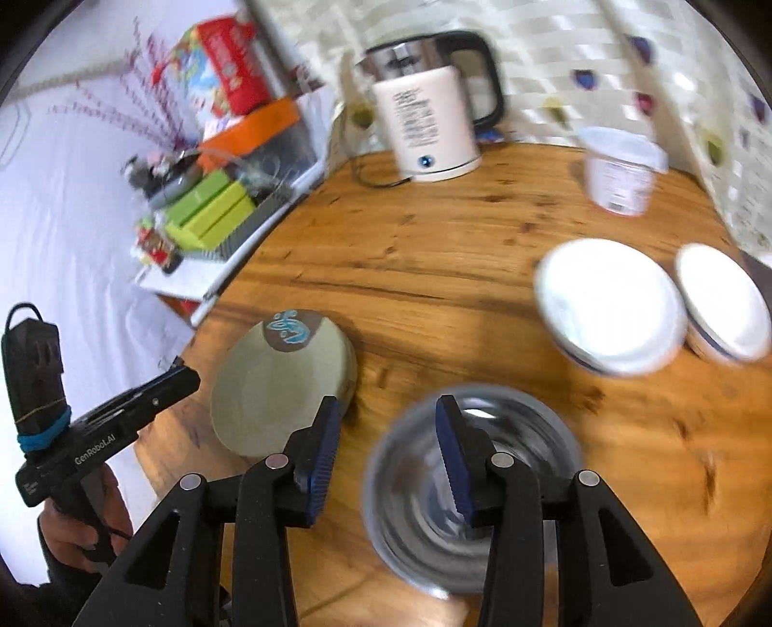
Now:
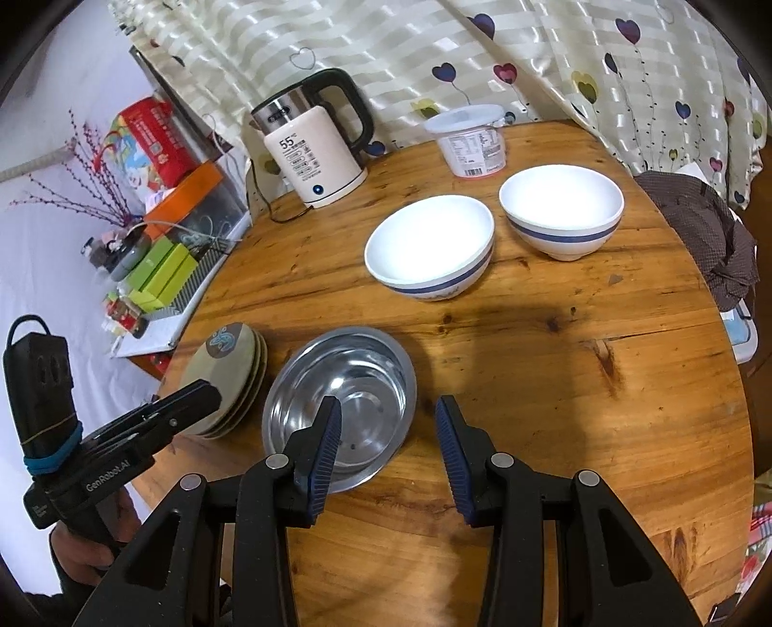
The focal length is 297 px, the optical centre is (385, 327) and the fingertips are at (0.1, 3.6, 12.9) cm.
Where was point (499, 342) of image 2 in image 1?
[639, 435]
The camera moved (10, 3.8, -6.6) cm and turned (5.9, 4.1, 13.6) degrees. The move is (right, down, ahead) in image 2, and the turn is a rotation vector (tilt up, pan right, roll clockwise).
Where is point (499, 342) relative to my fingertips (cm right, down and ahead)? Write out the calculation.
In image 1: (639, 435)
Lens distortion: too large to triangulate
Depth by eye ~ 21.6 cm
Right of the camera ~ 8.7 cm
Down from the camera ~ 1.1 cm
Offset = (right, down, depth) - fingertips = (8.7, 1.1, 21.6) - (0.1, 3.6, 12.9) = (8.6, -2.5, 8.7) cm
Would closing now pinch that exact spot? no
